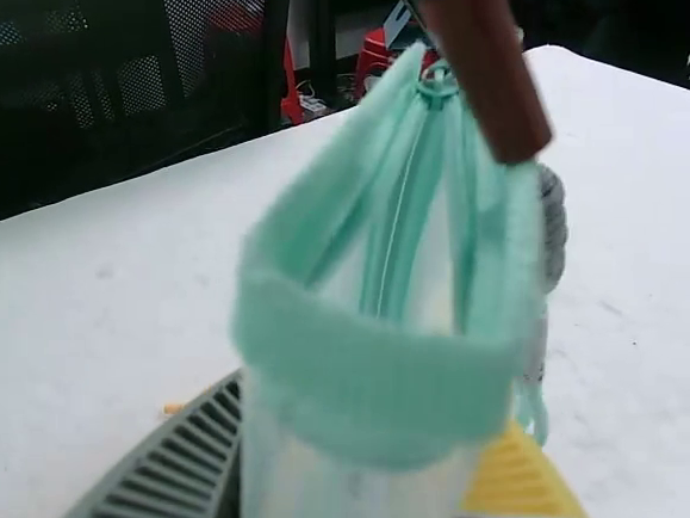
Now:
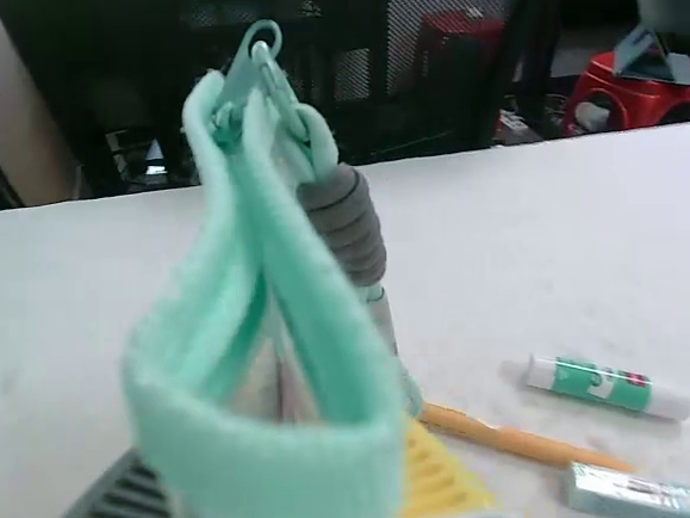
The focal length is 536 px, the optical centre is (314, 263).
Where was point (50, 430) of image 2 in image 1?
out of view
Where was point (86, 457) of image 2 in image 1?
out of view
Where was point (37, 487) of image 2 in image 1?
out of view
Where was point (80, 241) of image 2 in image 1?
out of view
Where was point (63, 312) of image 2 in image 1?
out of view
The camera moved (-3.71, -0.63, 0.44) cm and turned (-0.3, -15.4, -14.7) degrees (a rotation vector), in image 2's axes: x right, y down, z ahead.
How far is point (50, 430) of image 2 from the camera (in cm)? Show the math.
Match in image 1: out of view, so can't triangulate
Estimated depth ≈ 36.5 cm
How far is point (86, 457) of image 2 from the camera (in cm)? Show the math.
Match in image 1: out of view, so can't triangulate
Estimated depth ≈ 34.6 cm
